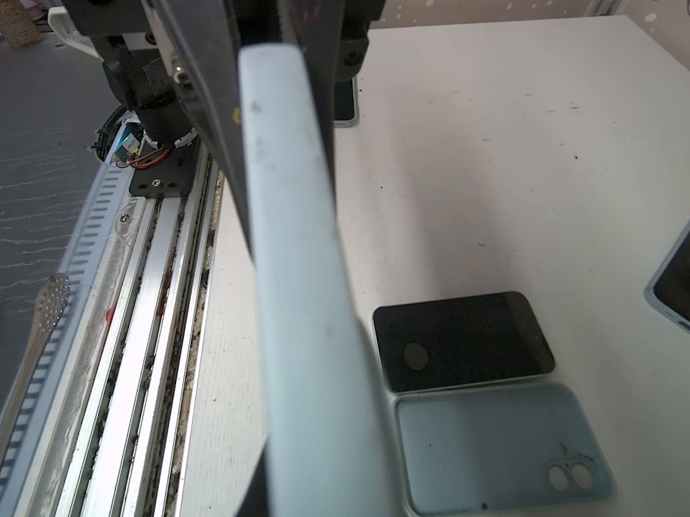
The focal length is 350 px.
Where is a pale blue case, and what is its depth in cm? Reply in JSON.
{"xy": [484, 440], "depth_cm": 8.3}
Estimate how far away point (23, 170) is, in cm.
44.3
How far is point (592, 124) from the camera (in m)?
0.47
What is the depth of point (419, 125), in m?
0.48
